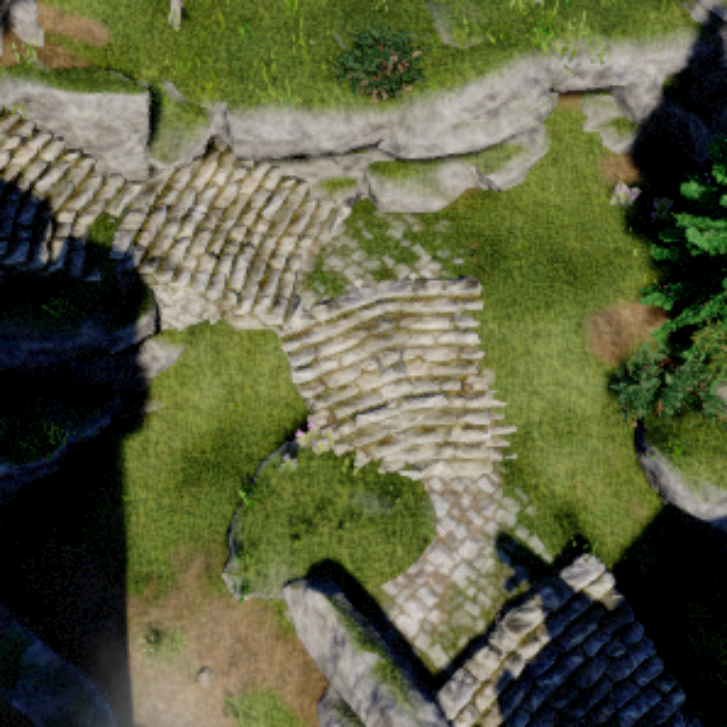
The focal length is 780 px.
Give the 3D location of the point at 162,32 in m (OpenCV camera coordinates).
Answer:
(-4.57, -7.54, 17.31)

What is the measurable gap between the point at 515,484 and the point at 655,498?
301 cm

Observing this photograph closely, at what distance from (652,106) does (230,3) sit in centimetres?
1003

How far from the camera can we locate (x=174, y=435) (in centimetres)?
1639

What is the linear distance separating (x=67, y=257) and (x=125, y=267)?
1.08 meters

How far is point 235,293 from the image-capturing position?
15808mm

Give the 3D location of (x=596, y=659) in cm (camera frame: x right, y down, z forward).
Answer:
(414, 522, 1421)

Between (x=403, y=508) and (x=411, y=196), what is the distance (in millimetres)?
6890

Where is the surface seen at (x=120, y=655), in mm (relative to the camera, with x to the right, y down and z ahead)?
(-4617, 5502, 15331)

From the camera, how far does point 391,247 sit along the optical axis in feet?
55.9

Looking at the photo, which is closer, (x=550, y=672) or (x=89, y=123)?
(x=550, y=672)

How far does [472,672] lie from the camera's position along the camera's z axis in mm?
13529

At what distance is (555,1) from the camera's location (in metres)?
17.0

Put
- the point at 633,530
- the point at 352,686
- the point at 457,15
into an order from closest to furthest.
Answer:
the point at 352,686 → the point at 633,530 → the point at 457,15

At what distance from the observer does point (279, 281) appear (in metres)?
16.5

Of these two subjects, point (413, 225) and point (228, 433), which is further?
point (413, 225)

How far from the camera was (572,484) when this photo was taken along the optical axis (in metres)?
15.6

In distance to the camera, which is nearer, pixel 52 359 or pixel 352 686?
pixel 352 686

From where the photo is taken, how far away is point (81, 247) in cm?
1518

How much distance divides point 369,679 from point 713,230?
32.6ft

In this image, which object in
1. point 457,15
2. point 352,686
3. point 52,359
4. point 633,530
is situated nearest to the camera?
point 352,686

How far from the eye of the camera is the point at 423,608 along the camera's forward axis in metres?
14.3

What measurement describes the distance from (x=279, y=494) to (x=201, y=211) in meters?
6.20
